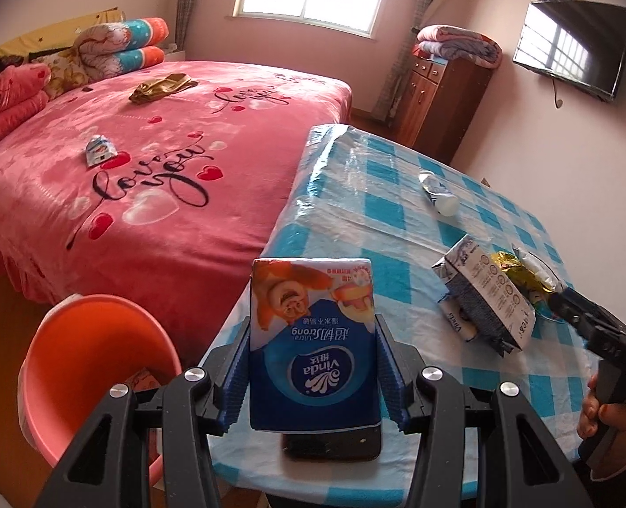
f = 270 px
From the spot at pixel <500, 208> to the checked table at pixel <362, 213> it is 15.1 inches.
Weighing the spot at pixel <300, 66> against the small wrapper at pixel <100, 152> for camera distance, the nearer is the small wrapper at pixel <100, 152>.
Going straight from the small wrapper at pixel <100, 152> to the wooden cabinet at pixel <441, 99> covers 68.6 inches.
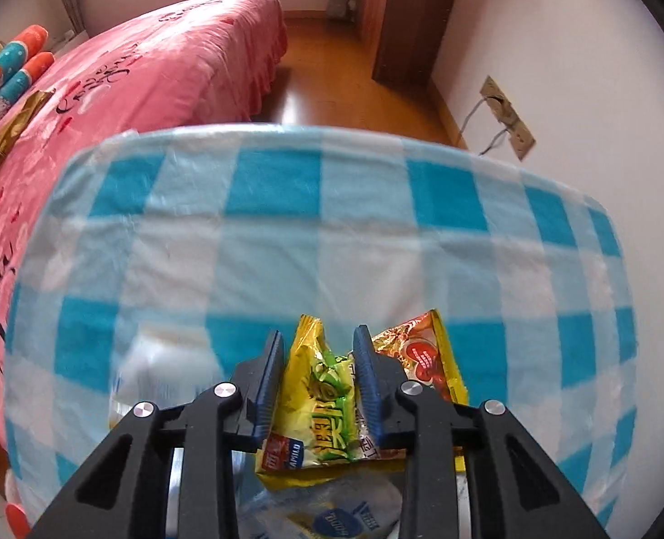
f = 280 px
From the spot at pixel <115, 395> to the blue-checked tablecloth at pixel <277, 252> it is 4.9 inches.
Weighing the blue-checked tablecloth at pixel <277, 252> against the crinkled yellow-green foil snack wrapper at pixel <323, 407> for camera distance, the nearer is the crinkled yellow-green foil snack wrapper.
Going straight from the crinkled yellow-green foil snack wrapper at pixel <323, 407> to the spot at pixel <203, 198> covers 5.3 inches.
